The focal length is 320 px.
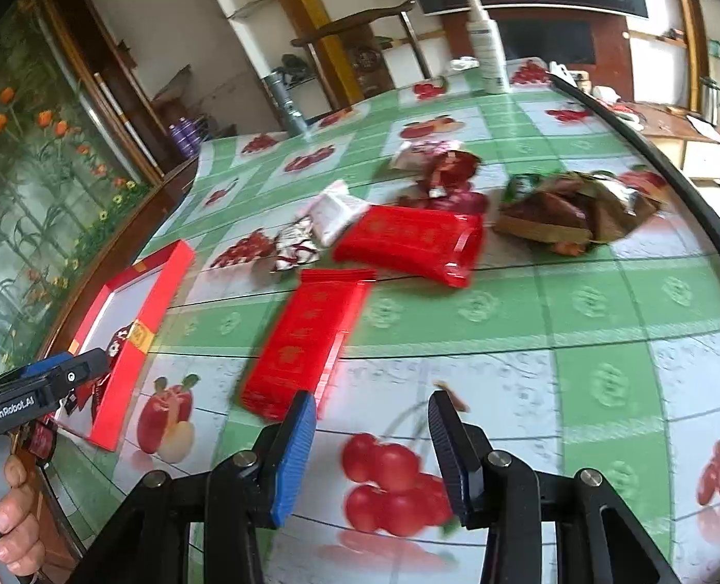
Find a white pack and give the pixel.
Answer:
(337, 212)

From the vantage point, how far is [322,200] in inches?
11.42

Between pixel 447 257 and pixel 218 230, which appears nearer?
pixel 447 257

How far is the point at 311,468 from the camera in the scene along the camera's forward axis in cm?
14.6

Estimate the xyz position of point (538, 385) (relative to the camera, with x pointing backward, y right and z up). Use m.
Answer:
(-0.130, 0.085, -0.043)

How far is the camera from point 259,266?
0.956ft

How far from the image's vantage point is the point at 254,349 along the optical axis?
8.68 inches

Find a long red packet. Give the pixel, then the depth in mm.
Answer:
(306, 343), 184 mm

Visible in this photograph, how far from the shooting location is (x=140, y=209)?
1156 millimetres

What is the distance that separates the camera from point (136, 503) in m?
0.049

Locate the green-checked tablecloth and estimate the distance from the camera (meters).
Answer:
(608, 328), 0.130 meters

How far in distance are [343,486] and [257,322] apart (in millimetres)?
145

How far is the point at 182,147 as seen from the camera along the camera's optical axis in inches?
53.24

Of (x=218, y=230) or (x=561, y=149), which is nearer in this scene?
(x=561, y=149)

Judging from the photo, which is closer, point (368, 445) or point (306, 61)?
point (368, 445)

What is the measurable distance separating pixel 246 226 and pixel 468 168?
25.9cm

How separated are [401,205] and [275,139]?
50.9cm

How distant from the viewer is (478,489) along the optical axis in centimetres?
6.0

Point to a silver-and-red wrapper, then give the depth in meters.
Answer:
(296, 245), 0.252 meters

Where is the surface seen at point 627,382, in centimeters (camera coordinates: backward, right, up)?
(-10.8, 12.9, -4.1)
